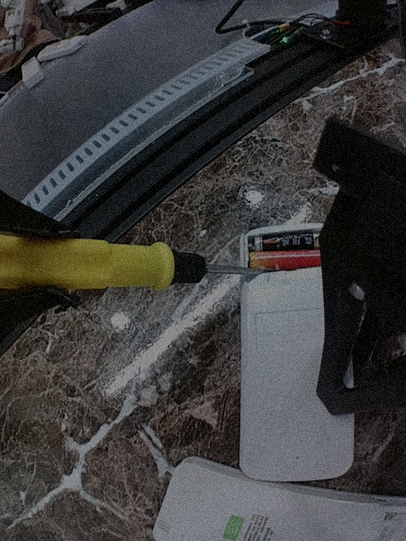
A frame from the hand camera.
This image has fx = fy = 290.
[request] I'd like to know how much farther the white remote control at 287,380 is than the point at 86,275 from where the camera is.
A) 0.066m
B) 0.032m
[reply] B
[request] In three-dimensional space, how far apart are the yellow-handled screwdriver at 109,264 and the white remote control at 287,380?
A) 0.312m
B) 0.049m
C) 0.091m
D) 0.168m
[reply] C
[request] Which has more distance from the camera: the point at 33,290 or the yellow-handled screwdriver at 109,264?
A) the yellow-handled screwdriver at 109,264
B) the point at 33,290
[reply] A
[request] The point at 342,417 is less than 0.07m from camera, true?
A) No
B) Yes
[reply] A
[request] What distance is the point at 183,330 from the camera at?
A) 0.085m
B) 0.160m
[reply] B
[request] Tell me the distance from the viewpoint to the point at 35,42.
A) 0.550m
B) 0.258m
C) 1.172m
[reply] A
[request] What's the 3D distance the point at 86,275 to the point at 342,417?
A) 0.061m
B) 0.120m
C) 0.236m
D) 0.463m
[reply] B
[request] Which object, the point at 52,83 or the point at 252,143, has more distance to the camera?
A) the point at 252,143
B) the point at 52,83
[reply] B
